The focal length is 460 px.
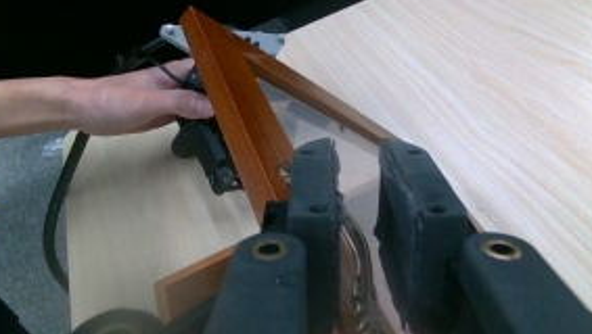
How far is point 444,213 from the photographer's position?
0.250 ft

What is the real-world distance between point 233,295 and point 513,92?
16.22 inches

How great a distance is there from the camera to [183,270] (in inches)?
12.01

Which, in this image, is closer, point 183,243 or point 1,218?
point 183,243

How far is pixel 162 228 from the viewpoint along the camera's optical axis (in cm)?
40.5

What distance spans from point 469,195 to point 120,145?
1.162 ft

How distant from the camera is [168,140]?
47.7 cm

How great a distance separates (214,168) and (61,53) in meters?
0.627

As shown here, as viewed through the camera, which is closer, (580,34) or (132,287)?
(132,287)

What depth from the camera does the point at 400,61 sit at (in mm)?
472

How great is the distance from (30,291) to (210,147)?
1156mm

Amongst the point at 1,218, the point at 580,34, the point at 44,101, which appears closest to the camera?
the point at 44,101

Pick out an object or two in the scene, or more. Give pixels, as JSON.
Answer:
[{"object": "glass-paned lid", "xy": [235, 103]}]

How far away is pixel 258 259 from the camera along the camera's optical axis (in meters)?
0.069

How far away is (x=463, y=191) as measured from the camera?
1.167 ft

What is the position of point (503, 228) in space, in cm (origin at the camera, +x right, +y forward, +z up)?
(15.1, 32.6, -4.5)

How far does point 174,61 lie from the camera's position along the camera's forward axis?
36.1cm

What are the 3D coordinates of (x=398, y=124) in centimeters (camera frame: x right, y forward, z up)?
(9.6, 41.9, 4.0)
